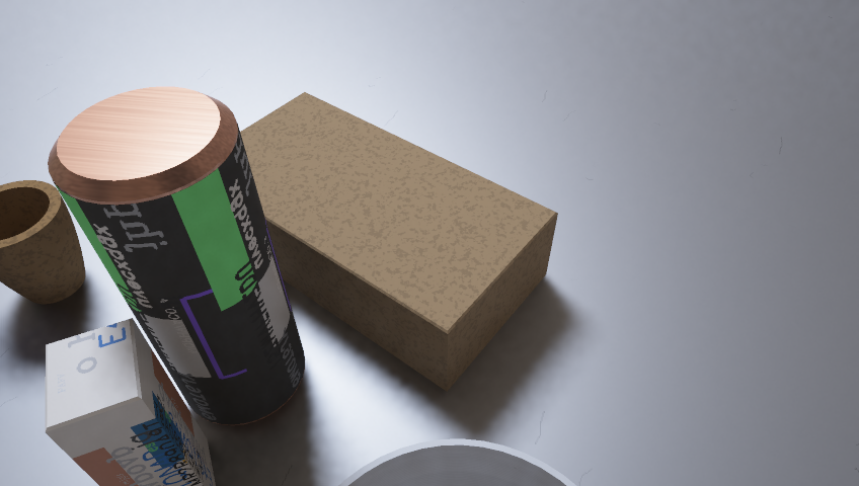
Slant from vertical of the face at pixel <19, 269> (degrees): 8°
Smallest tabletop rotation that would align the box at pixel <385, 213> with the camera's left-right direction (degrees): 38°
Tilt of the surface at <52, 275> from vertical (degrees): 11°
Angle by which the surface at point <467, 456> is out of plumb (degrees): 22°
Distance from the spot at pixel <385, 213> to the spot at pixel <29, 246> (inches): 6.2 inches
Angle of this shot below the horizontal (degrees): 47°
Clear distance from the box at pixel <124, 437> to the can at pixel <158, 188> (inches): 0.2 inches
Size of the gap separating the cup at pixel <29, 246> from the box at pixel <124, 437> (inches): 3.9 inches
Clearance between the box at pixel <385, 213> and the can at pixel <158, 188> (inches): 0.8 inches
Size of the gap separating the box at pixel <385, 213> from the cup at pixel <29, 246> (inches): 2.2 inches
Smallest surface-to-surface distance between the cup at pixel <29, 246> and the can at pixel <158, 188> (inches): 2.9 inches
